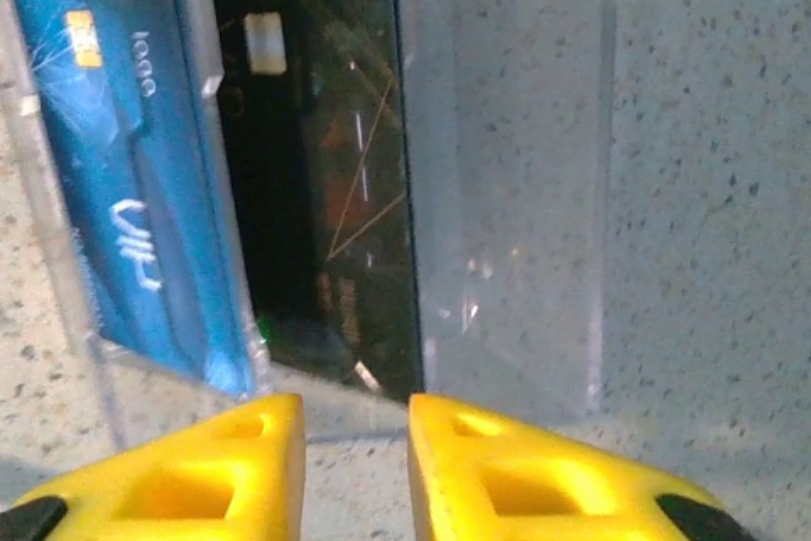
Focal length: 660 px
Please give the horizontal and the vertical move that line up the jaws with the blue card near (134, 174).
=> Left by 4.5cm, up by 1.4cm.
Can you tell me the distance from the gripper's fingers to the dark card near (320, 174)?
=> Roughly 5.1cm.
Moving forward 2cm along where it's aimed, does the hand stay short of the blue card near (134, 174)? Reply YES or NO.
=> YES.
